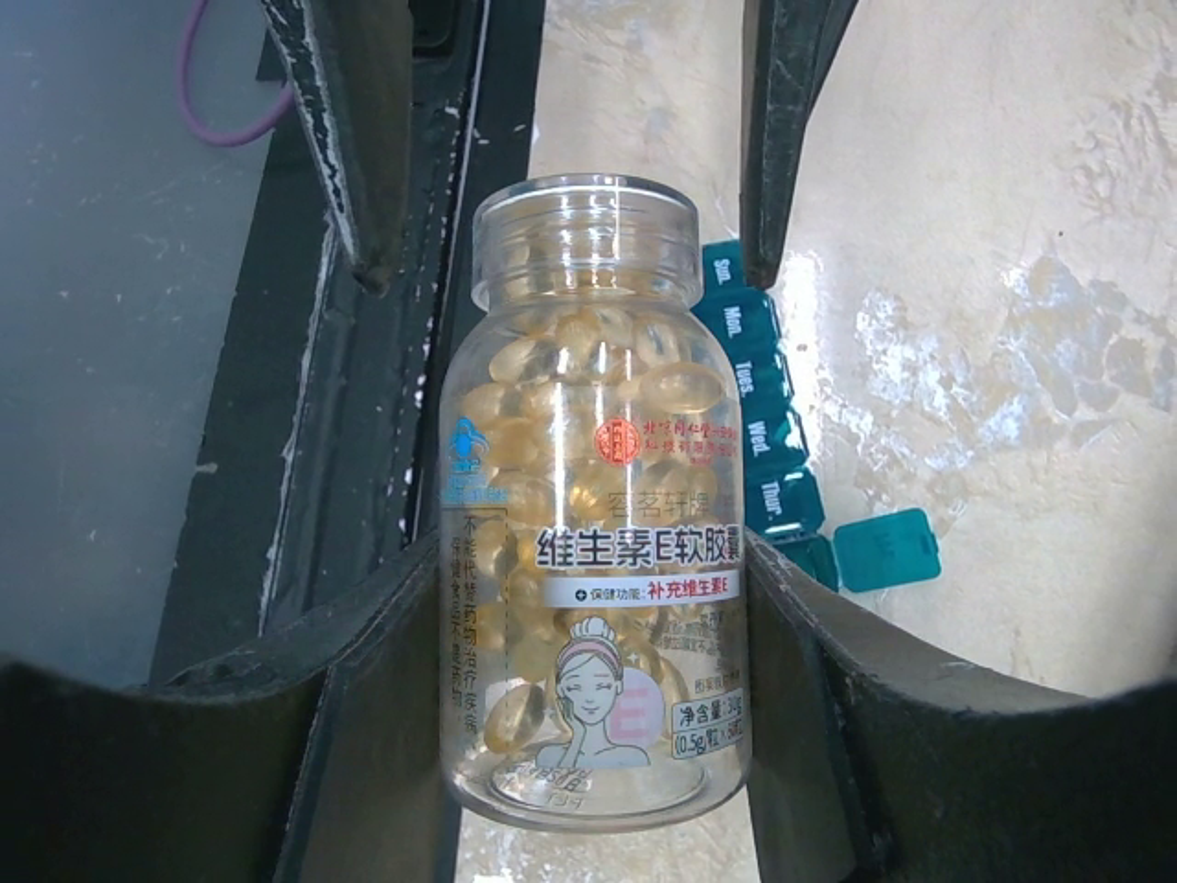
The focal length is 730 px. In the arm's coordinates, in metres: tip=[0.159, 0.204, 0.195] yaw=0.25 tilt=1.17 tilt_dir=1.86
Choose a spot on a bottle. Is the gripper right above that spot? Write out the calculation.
Bottle: at (589, 460)
Where the gripper would land: (596, 539)
Offset right in the image ≈ 0.004 m
Offset up in the image ≈ 0.002 m
Image right, in the arm's axes = (cos(yaw), sin(yaw)) = (cos(0.25), sin(0.25)) = (0.969, 0.247)
Image up, in the arm's axes = (-sin(yaw), cos(yaw)) = (-0.247, 0.969)
Move = offset right × image right + offset up × image up = 0.004 × (0.969, 0.247) + 0.002 × (-0.247, 0.969) = (0.003, 0.003) m
Target = tip + move = (0.159, 0.204) + (0.003, 0.003) = (0.162, 0.207) m
Length of the move = √(0.003² + 0.003²) = 0.004 m
Lined up (within 0.02 m)? 0.004 < 0.02, so yes
